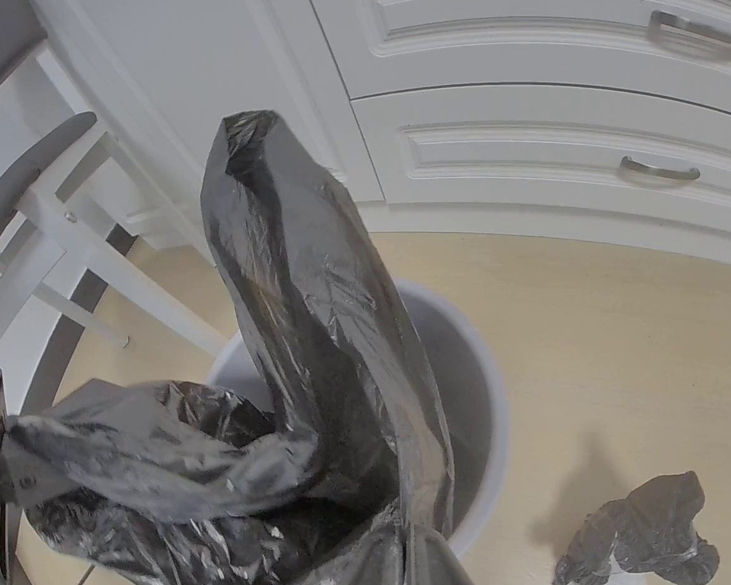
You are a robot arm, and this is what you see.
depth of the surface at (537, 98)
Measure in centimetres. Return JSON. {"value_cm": 33.3}
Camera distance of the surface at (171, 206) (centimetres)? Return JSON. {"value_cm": 63.9}
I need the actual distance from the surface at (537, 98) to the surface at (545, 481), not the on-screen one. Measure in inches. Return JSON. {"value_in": 17.8}
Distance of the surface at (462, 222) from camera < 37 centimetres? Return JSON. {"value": false}
